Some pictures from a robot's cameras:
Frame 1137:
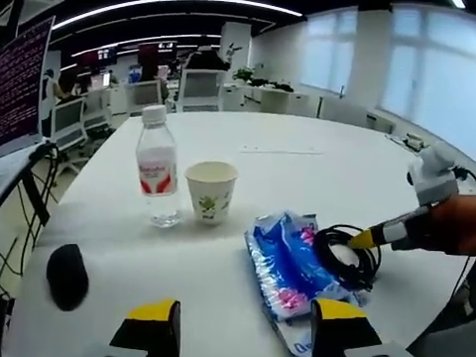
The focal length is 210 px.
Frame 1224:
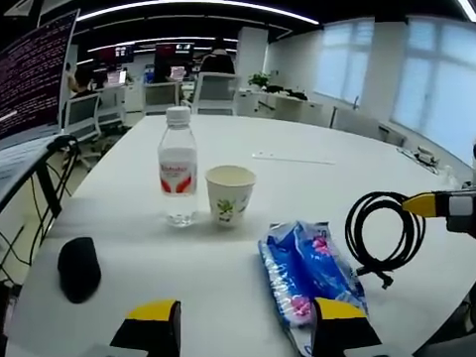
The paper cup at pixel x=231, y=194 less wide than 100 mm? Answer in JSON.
{"answer": true}
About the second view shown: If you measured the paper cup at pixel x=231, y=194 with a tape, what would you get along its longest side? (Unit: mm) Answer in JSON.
{"answer_mm": 95}
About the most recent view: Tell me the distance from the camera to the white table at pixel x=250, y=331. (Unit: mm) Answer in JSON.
{"answer_mm": 198}
